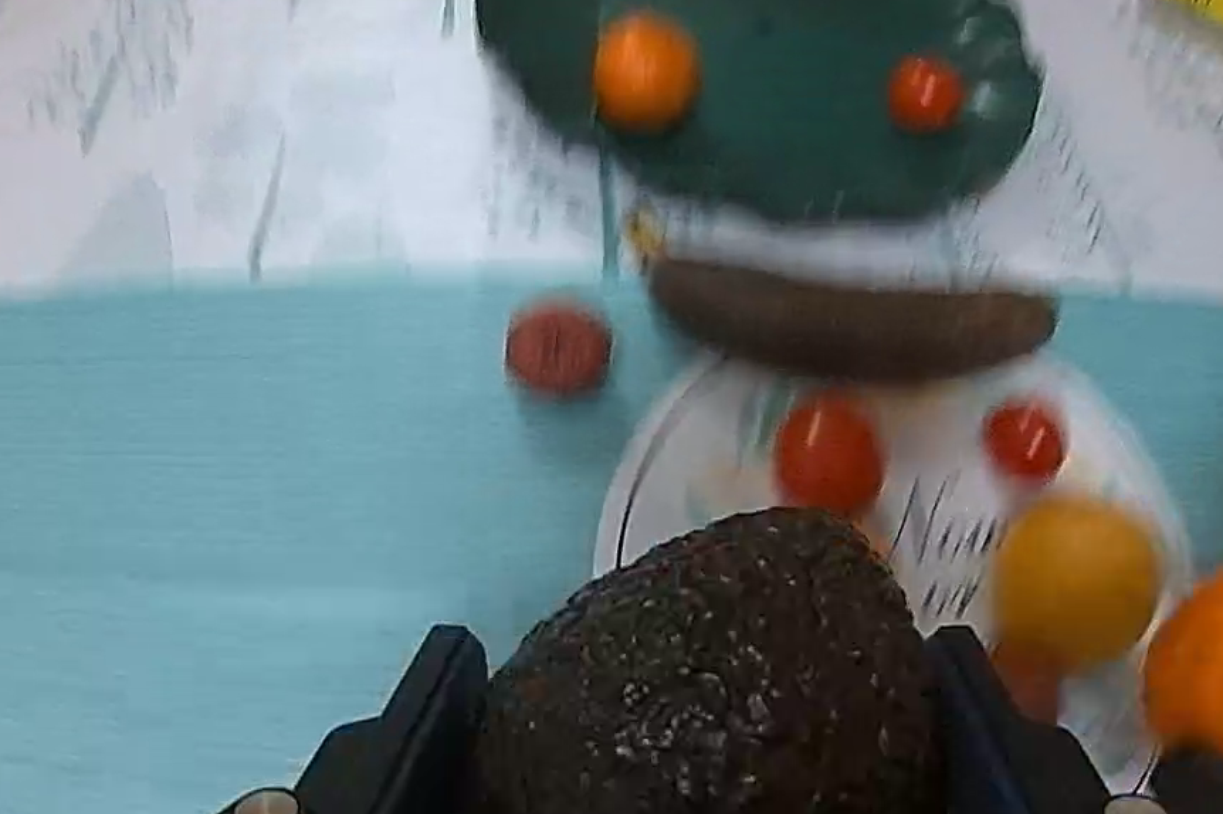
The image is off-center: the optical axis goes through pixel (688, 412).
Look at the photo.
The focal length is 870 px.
**Give me the signed offset of the tangerine from the camera along each of the axes x right, y down, z forward, in inches.**
(-0.6, -4.8, 11.4)

**How is the dark overripe banana positioned relative to the camera? Give its x, y, z in inches, where the axes are x right, y down, z forward.**
(1.9, -1.1, 10.2)

**Give me the signed offset of the dark bumpy avocado from the camera along each of the axes x right, y down, z forward, in inches.**
(0.1, 1.3, 3.1)

